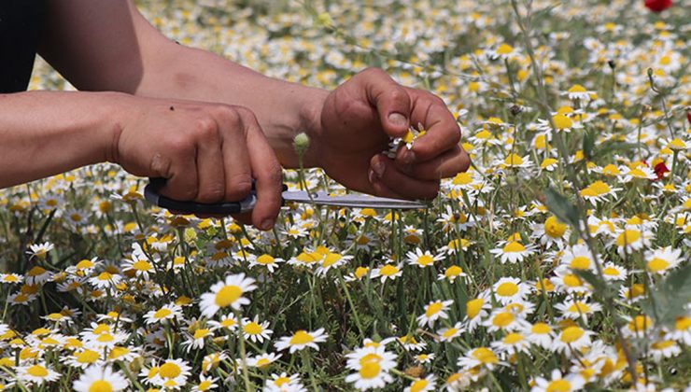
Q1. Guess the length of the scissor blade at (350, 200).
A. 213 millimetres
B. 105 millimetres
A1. B.

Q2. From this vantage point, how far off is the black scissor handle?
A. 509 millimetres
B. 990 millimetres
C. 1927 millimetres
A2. B.

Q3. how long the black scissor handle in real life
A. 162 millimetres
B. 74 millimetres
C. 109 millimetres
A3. B.

